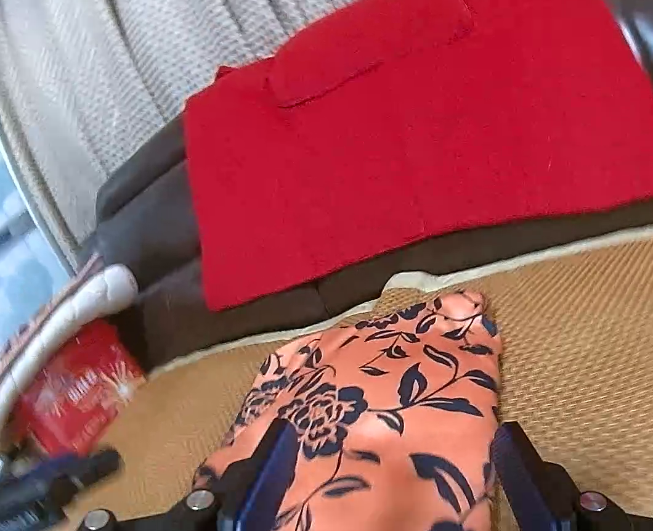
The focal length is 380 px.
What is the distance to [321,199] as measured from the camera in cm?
62.9

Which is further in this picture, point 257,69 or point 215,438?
point 257,69

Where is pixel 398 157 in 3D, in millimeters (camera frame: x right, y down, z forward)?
(109, -172, 572)

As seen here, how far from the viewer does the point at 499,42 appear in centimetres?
50.9

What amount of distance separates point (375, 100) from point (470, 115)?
164 mm

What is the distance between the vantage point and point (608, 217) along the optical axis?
0.426 metres

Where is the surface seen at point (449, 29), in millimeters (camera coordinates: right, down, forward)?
(192, -424, 546)

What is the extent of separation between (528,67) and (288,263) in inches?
20.62

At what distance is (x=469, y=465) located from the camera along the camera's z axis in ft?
0.631

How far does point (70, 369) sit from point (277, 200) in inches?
21.23

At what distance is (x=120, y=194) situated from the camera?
3.180ft

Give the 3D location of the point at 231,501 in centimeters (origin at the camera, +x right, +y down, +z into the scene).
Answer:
(-2.5, 5.5, 7.7)

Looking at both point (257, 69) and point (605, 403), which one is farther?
point (257, 69)

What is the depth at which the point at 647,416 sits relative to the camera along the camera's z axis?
0.631 feet

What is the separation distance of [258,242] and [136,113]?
0.764 meters

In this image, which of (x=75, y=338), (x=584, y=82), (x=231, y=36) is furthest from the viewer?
(x=231, y=36)

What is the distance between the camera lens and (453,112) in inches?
21.14

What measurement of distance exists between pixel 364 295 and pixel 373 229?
106 millimetres

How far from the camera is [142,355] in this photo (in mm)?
811

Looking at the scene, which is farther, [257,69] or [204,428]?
[257,69]

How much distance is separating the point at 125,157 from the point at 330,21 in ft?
2.670

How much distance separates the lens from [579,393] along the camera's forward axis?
0.250 metres

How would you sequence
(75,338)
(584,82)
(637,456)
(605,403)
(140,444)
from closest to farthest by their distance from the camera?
(637,456) → (605,403) → (584,82) → (140,444) → (75,338)
